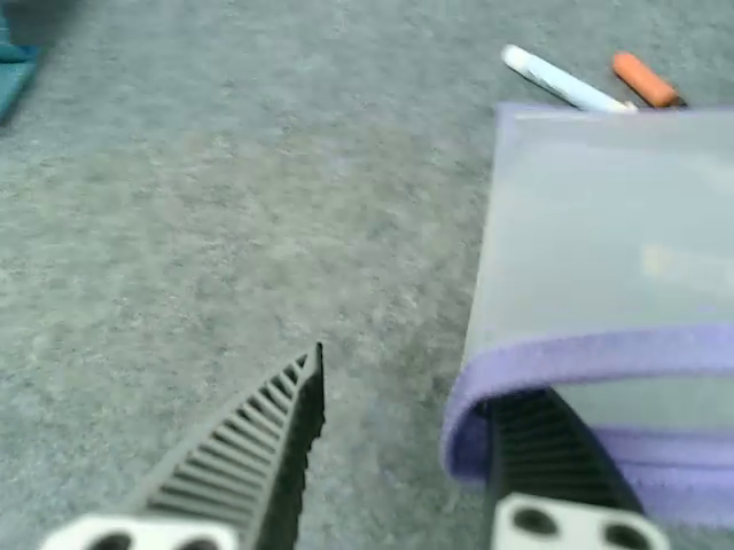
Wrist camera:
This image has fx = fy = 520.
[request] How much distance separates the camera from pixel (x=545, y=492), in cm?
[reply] 8.1 centimetres.
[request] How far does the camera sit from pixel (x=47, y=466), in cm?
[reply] 21.1 centimetres.
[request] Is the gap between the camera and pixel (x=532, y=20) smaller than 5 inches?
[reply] No.
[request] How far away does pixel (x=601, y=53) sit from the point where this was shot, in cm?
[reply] 30.7 centimetres.
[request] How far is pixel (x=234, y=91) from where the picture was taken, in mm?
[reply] 318 millimetres.
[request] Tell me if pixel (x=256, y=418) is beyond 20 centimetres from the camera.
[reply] No.
